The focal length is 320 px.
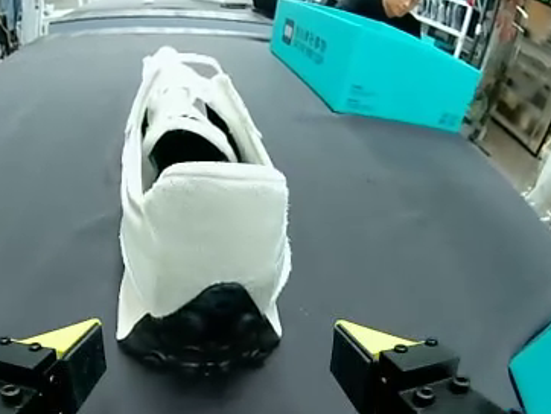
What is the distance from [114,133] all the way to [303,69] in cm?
38.1

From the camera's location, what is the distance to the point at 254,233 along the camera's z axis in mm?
103

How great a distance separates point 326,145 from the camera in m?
0.378

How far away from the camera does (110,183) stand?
0.246 metres

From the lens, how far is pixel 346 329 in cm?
9.5

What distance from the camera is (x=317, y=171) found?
0.327 meters

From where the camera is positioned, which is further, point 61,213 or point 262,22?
point 262,22

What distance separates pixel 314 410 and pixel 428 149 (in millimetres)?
422

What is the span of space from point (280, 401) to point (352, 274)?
110mm

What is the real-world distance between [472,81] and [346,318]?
541mm

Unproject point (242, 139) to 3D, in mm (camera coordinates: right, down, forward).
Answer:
(-18, -38, 177)

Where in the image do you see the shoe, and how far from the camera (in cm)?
[200, 206], 9.5 cm

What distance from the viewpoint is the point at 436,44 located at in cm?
304.2

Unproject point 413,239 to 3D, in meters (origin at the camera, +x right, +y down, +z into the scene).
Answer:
(0.130, 0.029, 0.279)

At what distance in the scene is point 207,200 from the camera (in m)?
0.094

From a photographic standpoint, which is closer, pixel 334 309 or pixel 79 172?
pixel 334 309

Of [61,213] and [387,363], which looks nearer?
[387,363]

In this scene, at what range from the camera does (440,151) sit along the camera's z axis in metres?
0.465
